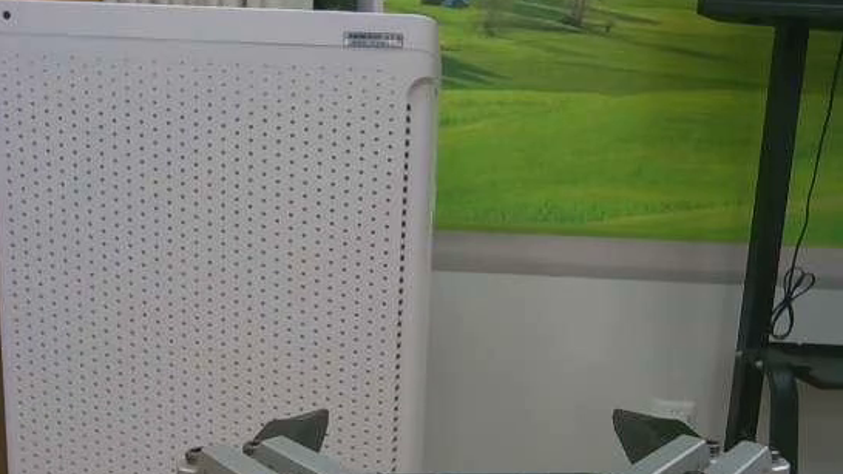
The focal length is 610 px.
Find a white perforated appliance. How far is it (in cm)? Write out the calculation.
Position in the image: (209, 304)
Edges: (0, 321), (428, 321)
Span in pixels = 428 - 0 = 428 px
True span ≈ 55.7 cm
Depth = focal length · true span / span in pixels = 610 · 55.7 / 428 = 79.4 cm
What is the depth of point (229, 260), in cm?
76.0
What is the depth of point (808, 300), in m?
1.260
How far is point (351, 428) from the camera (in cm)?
78.7
